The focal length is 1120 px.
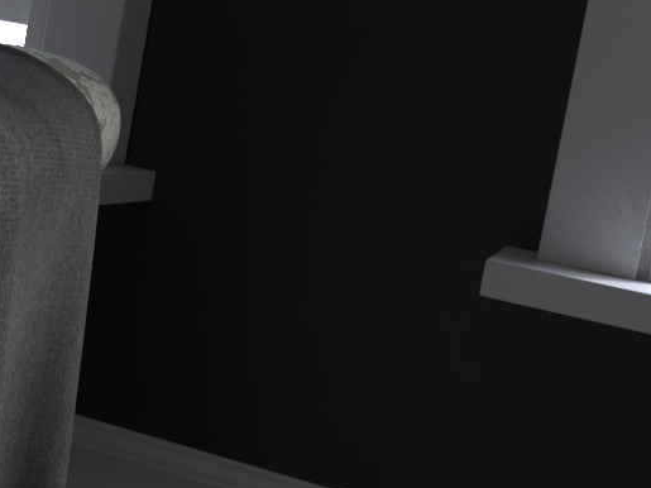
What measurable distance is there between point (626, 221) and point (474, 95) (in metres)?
0.41

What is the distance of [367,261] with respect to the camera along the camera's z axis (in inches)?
93.0

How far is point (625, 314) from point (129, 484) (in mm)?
1190

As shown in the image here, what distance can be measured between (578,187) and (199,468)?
1.03m

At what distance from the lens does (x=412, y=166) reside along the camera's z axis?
2319mm

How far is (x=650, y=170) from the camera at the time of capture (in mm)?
2061

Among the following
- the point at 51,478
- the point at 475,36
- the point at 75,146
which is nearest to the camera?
the point at 75,146

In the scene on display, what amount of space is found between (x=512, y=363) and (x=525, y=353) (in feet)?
0.11

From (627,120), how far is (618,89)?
6 cm

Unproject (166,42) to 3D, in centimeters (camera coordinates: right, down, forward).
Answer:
(-35, -45, 245)

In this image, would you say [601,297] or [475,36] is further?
[475,36]

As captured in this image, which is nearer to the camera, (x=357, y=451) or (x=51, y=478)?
(x=51, y=478)

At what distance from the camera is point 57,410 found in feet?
4.80

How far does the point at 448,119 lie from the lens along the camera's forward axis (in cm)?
229

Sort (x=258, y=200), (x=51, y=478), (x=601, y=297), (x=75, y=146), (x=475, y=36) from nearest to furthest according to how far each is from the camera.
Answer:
(x=75, y=146), (x=51, y=478), (x=601, y=297), (x=475, y=36), (x=258, y=200)

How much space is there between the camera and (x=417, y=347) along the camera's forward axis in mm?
2348

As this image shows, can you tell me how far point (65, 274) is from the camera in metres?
1.43

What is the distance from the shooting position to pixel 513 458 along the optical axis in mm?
2313

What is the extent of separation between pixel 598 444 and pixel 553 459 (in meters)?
0.09

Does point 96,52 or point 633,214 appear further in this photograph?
point 96,52

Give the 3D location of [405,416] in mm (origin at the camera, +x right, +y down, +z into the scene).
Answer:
(164, 357, 2366)

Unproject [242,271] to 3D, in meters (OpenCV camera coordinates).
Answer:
(-0.18, 0.06, 2.44)

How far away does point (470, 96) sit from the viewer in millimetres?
2275
